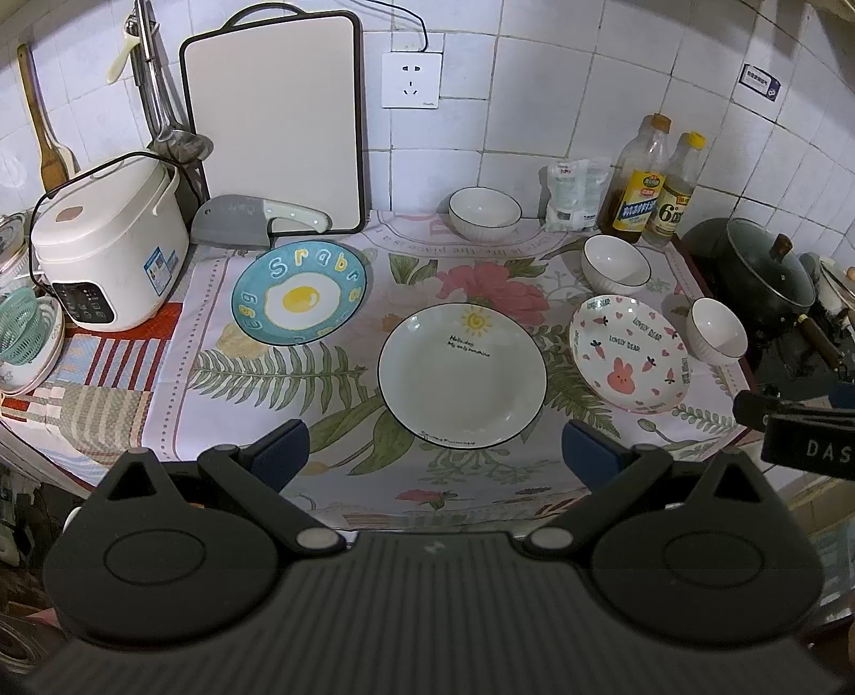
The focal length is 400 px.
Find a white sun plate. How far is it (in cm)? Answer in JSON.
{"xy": [461, 374], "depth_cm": 51.5}
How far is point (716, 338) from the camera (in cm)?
55.7
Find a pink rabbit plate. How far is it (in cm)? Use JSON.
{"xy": [628, 355], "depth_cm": 55.4}
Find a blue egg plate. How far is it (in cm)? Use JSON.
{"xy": [300, 291], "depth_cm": 57.9}
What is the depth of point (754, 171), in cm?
58.6
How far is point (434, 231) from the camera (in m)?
0.67
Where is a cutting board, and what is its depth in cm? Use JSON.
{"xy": [275, 123], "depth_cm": 49.7}
